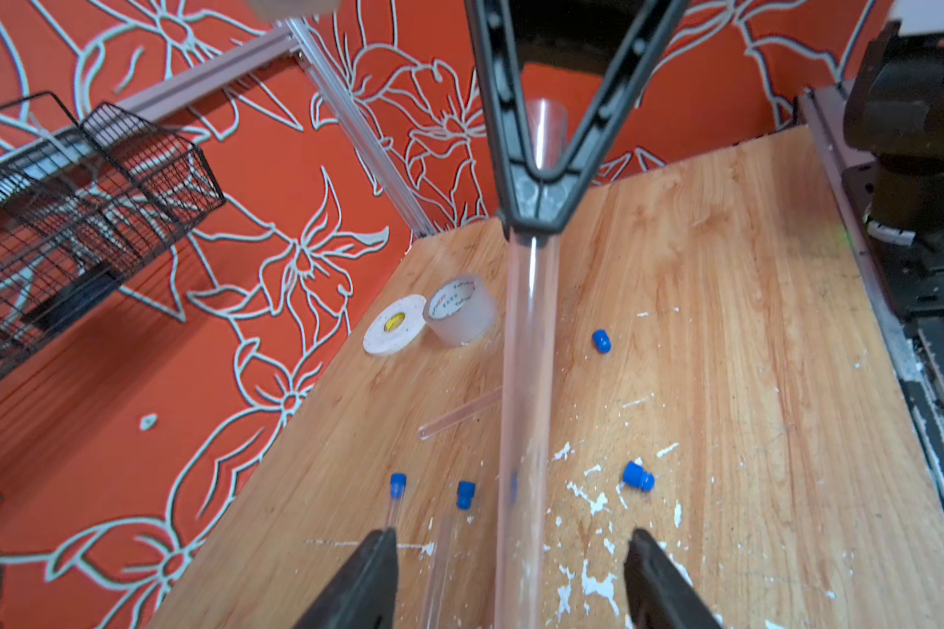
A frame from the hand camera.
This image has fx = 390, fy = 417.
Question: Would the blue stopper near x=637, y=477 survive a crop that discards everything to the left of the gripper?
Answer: Yes.

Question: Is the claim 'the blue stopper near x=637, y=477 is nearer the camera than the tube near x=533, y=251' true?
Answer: No.

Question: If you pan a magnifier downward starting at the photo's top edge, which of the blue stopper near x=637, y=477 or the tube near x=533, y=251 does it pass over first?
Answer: The tube.

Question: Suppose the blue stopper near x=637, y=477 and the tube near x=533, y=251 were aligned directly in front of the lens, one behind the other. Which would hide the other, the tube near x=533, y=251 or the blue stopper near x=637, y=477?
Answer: The tube.

